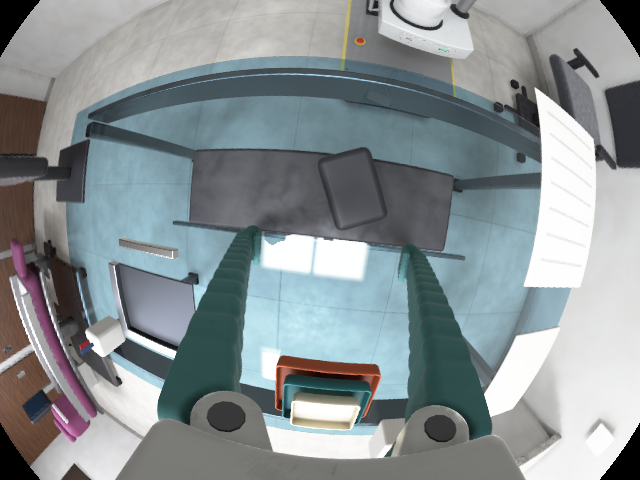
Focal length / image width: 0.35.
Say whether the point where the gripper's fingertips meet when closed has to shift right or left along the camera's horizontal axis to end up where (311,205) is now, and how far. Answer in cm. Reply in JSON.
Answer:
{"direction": "left", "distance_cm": 2.7}

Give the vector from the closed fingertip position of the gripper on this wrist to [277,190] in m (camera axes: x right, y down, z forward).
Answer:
(-0.079, -0.090, 0.021)

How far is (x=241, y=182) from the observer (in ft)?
1.060

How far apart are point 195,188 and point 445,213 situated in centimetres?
41.4

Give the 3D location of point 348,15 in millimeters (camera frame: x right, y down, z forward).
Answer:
(131, -1036, 643)

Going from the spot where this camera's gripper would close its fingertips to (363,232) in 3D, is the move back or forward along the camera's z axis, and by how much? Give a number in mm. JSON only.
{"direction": "forward", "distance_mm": 26}

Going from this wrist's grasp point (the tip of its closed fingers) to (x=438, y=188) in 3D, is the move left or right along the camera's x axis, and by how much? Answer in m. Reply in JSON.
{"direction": "right", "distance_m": 0.172}

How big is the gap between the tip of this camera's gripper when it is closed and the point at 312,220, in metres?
0.058

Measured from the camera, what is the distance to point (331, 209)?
0.306 m

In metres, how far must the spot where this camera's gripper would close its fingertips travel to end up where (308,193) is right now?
0.092

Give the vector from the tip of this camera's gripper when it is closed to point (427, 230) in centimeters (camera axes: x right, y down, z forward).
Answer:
(15.5, -3.0, 2.1)

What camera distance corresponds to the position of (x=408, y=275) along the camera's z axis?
9.21 inches

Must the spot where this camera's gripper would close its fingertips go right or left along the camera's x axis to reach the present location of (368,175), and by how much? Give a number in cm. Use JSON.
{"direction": "right", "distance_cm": 5.1}

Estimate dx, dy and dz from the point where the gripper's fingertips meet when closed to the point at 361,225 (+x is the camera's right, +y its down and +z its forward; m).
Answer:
(0.044, -0.036, 0.006)

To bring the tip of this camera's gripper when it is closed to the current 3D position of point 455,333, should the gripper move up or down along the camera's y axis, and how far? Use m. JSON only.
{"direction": "down", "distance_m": 0.031}

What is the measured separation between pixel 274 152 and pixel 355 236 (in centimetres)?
17.7

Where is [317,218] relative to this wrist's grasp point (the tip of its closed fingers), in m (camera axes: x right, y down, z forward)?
(-0.019, -0.047, 0.026)

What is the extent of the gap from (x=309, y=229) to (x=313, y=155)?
11.1 cm

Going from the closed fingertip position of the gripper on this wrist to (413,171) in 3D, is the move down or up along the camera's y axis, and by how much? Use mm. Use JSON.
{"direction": "up", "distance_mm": 120}

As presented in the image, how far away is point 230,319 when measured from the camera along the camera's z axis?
0.087 m
